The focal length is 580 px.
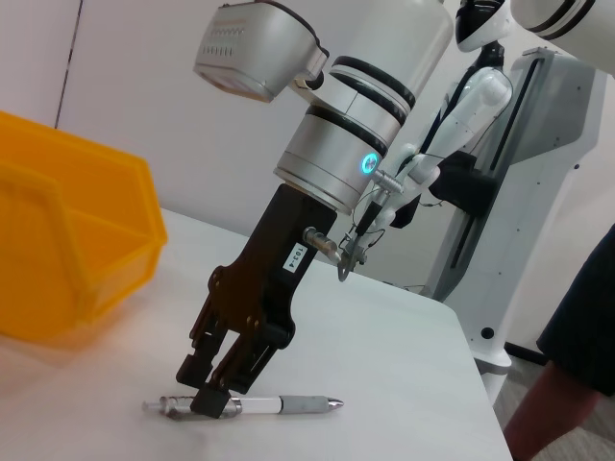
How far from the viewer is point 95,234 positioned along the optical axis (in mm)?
488

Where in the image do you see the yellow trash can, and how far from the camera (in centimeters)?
[78, 250], 36.6 centimeters

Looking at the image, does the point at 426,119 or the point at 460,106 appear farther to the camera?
the point at 426,119

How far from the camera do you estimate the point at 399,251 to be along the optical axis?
2.55 meters

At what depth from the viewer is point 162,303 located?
0.52m

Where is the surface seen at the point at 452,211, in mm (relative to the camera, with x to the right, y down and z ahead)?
(638, -90, 2478)

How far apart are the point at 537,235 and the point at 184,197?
1417 millimetres

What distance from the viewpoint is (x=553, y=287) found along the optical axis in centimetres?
275.9

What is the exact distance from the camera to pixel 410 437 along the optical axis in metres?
0.44

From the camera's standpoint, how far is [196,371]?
373 mm

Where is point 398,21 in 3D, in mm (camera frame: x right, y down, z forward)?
(54, -118, 329)

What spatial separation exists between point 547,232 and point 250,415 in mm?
1717

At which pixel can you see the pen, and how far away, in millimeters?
(251, 406), 404 millimeters

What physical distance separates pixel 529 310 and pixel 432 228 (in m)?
0.72

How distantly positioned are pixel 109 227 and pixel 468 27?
176.2cm

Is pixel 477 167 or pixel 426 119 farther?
pixel 426 119

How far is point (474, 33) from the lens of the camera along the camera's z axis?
6.345ft

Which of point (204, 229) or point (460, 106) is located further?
point (460, 106)

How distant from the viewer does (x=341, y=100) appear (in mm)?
329
